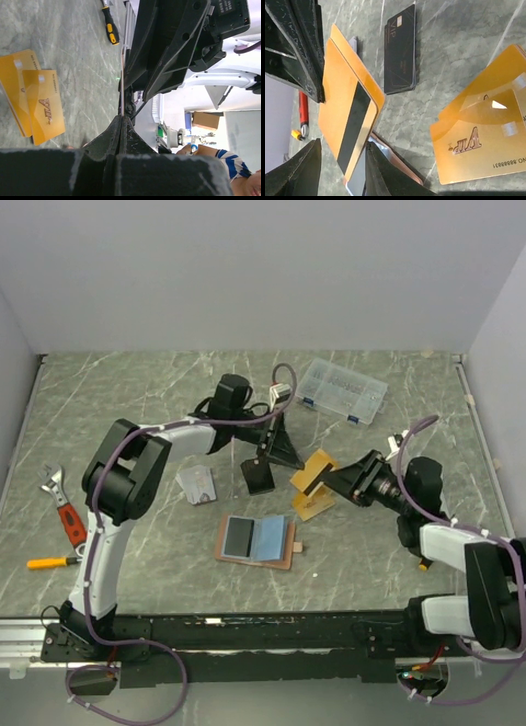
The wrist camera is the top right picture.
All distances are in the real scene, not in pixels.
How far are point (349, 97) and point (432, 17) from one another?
16.5 cm

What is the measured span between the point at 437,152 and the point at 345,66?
0.14 meters

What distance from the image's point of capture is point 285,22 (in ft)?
0.58

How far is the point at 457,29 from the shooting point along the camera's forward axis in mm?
244

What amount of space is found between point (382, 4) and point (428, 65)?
138mm

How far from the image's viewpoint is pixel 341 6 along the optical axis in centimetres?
49.1

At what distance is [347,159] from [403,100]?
0.14 meters

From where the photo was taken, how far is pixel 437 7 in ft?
0.88

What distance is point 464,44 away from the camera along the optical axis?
0.776ft

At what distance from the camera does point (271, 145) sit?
792mm

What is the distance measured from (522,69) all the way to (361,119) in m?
0.12

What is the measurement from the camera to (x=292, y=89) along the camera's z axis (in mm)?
801

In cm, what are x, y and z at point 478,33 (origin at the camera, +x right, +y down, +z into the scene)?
(6.4, -5.0, 22.5)

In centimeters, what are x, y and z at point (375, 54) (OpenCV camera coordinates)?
(-2.8, -5.9, 36.5)

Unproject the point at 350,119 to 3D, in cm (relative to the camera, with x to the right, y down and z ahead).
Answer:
(-2.6, 1.2, 14.8)

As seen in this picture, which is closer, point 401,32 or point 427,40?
point 427,40

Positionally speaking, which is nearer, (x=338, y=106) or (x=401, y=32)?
(x=338, y=106)

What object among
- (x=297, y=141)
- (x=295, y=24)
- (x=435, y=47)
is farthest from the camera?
(x=297, y=141)

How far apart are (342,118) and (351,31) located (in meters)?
0.31

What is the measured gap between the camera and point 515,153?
0.18m

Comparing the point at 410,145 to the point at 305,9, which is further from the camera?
the point at 410,145

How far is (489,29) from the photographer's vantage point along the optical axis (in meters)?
0.22

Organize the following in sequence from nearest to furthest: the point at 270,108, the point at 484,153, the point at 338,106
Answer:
the point at 338,106 < the point at 484,153 < the point at 270,108
